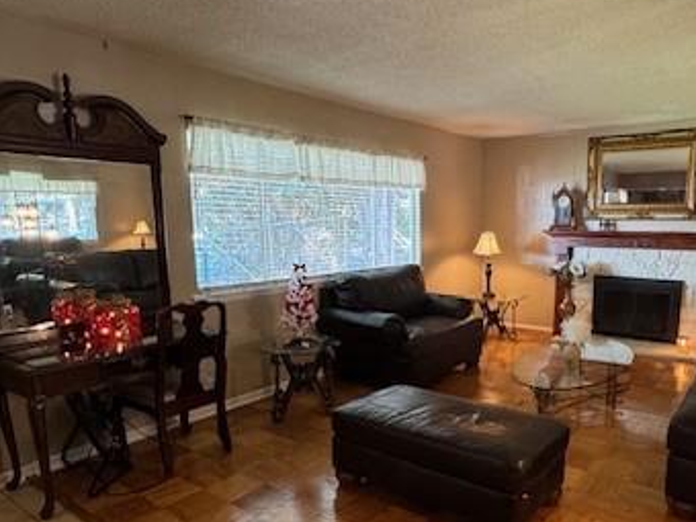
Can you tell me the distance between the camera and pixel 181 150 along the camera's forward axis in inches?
142

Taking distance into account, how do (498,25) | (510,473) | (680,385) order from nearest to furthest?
1. (510,473)
2. (498,25)
3. (680,385)

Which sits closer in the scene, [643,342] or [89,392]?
[89,392]

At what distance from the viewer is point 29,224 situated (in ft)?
9.78

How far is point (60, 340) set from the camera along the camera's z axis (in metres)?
2.80

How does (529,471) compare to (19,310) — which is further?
(19,310)

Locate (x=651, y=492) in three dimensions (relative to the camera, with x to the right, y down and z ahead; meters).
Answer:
(1.51, 1.14, 2.30)

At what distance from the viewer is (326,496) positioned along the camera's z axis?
2520 millimetres

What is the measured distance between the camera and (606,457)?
8.79 feet

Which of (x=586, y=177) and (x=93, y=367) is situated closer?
(x=93, y=367)

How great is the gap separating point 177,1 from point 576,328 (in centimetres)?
297

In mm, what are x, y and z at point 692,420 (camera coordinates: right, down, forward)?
(1488, 687, 1995)

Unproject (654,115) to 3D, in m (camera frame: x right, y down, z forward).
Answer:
(2.92, -1.37, 4.65)

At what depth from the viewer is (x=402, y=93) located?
4.15m

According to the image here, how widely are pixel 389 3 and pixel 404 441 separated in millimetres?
2002

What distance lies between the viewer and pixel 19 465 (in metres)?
2.86

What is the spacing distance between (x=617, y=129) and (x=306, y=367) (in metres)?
4.01

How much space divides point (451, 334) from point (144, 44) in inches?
112

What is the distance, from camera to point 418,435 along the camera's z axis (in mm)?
2233

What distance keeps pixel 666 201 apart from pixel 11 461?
5496mm

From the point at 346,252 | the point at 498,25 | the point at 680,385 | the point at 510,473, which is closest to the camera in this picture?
the point at 510,473

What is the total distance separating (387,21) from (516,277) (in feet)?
13.5

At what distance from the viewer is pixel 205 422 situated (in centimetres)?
361
